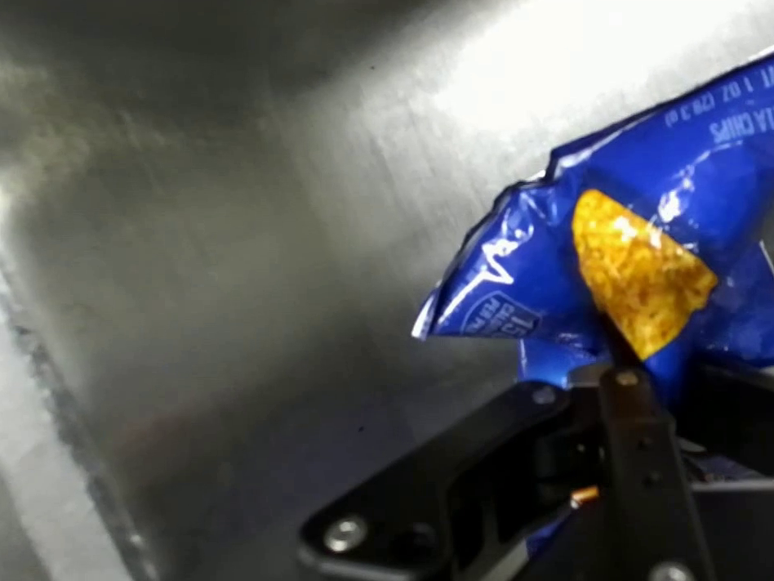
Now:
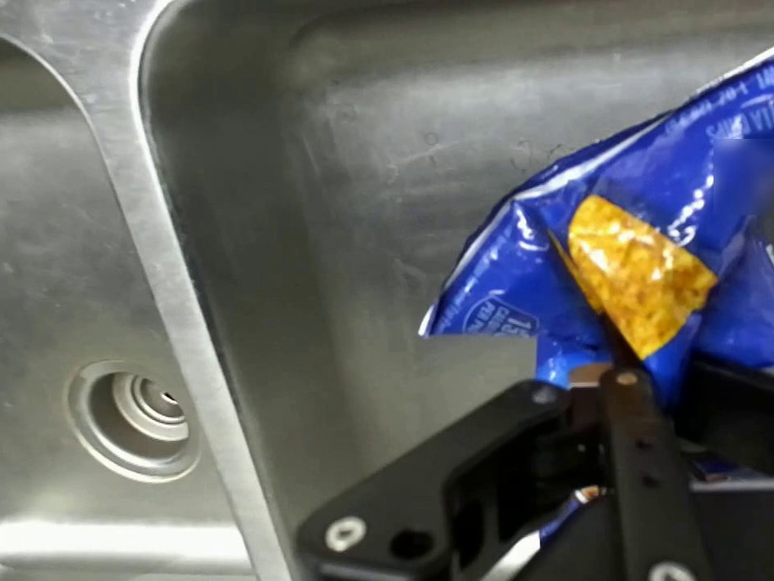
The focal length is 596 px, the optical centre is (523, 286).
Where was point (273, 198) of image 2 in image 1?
[290, 273]
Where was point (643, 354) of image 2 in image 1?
moved
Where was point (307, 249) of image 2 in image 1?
[377, 363]
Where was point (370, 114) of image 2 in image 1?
[438, 106]
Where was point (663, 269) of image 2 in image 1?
moved
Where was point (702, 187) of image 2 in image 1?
moved
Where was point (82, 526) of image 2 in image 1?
out of view
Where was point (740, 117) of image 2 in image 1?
moved
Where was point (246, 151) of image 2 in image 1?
[217, 185]
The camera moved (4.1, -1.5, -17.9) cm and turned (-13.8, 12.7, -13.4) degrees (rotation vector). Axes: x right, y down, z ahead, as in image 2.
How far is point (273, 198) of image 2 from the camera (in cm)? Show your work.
Match in image 1: (290, 273)
Lens distortion: small
Without the rotation = (290, 273) rotated by (13.8, -12.7, 13.4) degrees = (134, 33)
Shift in y = 33 - 198 = -165 px
Pixels from centre = 33 - 286 = -253 px
Depth = (focal length * move down - pixels from centre * move ahead) / shift = (596 * (-1.5) - (-253) * (-17.9)) / (-165) = (-894 - 4528.7) / (-165) = -5422.7 / (-165) = 32.9 cm
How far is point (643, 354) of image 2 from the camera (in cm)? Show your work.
Match in image 1: it moved, so can't triangulate
Estimated depth ~ 13.6 cm
